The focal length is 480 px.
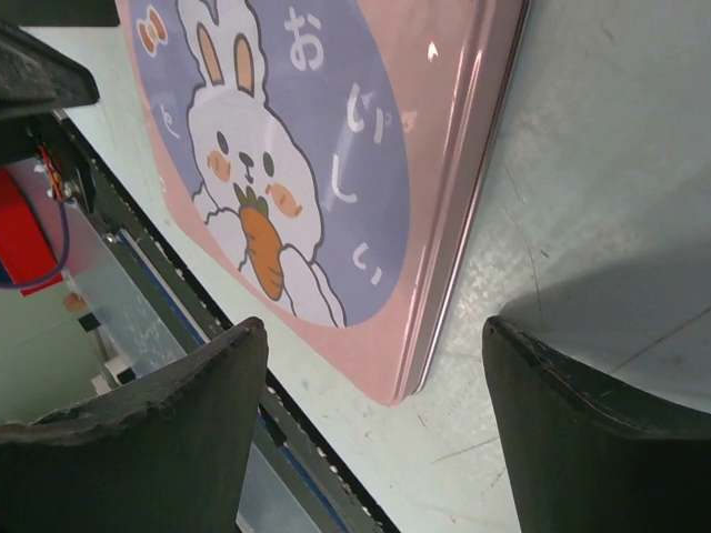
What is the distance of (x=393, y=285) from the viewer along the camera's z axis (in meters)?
0.15

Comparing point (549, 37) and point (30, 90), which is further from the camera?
point (30, 90)

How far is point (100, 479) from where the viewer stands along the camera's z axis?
63 millimetres

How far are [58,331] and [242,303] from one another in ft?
5.20

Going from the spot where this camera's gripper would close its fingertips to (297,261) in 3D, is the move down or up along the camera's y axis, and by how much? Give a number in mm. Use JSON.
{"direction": "up", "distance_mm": 20}

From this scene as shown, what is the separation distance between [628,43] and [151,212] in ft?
1.07

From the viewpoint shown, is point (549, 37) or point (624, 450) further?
point (549, 37)

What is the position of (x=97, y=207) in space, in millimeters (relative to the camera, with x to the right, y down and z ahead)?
(-233, -54, 440)

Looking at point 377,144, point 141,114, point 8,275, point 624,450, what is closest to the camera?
point 624,450

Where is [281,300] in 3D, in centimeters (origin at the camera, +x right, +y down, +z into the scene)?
(-3.4, 1.6, 22.5)

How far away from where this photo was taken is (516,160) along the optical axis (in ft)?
0.38

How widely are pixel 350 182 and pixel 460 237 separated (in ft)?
0.12

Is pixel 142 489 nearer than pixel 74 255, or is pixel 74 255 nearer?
pixel 142 489

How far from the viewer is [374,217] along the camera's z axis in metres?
0.15

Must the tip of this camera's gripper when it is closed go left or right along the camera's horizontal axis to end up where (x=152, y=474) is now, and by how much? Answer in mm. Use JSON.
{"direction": "left", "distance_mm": 38}

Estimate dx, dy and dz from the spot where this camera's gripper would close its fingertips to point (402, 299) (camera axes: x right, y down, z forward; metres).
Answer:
(0.010, -0.007, 0.006)

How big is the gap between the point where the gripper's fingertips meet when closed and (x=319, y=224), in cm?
4.4

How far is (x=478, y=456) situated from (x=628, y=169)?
13.3 cm

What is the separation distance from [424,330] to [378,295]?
0.065 feet

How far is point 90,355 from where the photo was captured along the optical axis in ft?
5.73

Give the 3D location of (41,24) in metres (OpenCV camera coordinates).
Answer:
(-0.142, -0.110, 0.221)

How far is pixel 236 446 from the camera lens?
11.9 cm

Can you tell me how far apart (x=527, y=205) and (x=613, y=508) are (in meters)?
0.07

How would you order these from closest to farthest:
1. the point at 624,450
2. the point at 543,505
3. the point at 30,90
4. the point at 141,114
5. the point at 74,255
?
the point at 624,450
the point at 543,505
the point at 30,90
the point at 141,114
the point at 74,255

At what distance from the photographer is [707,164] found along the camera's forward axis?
0.09 m

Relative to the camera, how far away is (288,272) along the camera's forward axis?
20.7 cm

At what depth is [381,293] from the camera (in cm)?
16.3
